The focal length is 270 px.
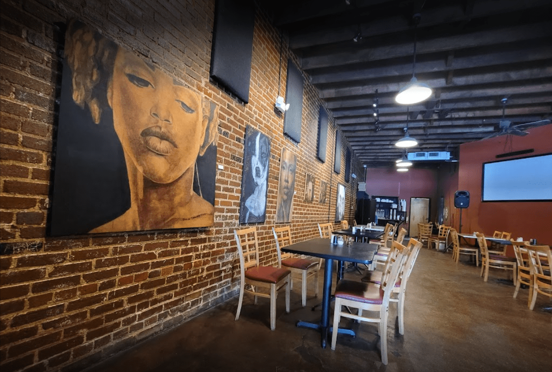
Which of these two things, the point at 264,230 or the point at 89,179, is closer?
the point at 89,179

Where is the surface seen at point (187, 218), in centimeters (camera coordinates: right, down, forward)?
(-82, 30, 248)

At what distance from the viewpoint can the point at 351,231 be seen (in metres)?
5.67

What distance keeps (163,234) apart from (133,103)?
109 centimetres

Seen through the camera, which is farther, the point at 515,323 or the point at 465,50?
the point at 465,50

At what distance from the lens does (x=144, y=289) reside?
2.17 m

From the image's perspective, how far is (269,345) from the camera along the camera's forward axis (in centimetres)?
227

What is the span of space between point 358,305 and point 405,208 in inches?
503

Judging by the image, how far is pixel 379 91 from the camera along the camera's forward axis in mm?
5648

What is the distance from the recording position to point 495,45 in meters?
4.22

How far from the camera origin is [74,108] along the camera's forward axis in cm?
160

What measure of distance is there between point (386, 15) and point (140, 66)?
3463 mm

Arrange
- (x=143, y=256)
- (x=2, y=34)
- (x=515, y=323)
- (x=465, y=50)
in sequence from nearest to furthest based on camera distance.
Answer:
(x=2, y=34), (x=143, y=256), (x=515, y=323), (x=465, y=50)

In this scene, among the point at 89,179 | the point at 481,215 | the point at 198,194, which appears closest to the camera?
the point at 89,179

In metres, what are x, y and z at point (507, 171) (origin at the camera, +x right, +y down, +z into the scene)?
(6.49, -0.41, 7.54)

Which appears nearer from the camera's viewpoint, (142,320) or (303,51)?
(142,320)

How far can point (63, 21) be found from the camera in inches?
62.1

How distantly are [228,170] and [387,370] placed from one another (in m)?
2.35

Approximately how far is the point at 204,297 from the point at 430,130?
8.02 metres

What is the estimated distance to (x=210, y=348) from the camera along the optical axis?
216 cm

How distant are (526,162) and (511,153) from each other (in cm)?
54

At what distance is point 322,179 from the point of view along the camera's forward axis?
687 cm

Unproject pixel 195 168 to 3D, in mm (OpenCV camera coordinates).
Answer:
(-763, -170, 2543)
